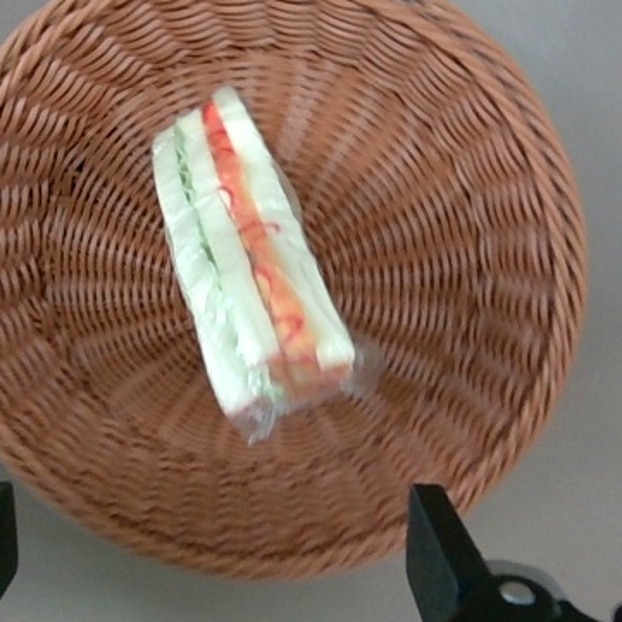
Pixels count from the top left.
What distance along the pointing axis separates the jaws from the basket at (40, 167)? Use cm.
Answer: 16.9 centimeters ahead.
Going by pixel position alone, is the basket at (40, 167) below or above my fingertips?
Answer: In the photo, the basket at (40, 167) is above the fingertips.
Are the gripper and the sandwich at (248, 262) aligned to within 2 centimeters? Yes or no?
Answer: No
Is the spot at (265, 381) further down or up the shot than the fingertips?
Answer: The spot at (265, 381) is further up in the shot.
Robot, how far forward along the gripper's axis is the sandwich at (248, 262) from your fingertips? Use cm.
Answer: About 8.1 centimeters along the axis.
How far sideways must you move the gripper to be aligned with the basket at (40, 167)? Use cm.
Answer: My estimate is 9.4 centimeters to the left.
